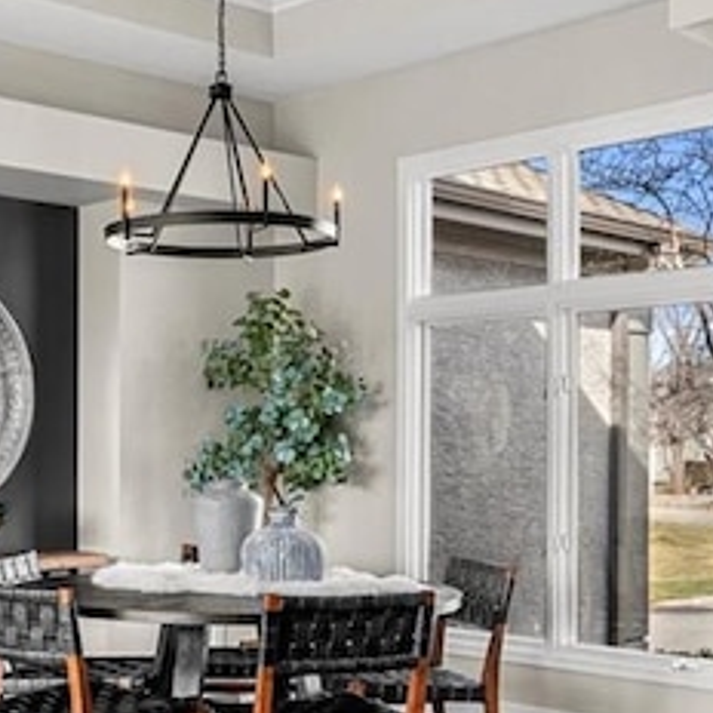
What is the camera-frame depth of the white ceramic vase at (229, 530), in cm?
498.4
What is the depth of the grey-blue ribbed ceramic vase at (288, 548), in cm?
464.8
